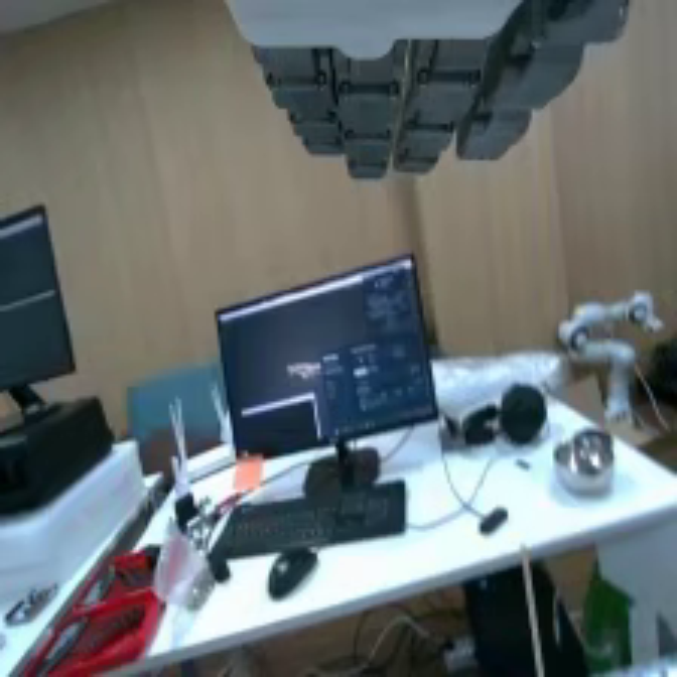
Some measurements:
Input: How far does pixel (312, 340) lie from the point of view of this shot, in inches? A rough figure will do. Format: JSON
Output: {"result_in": 43}
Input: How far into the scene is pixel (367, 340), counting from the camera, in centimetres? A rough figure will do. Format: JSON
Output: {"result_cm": 108}
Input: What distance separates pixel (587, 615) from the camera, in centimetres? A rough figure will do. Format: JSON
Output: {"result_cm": 128}
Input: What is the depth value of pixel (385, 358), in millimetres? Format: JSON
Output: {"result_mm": 1075}
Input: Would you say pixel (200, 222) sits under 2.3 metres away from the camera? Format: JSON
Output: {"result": false}
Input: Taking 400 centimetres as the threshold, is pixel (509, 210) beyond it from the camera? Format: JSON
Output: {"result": false}
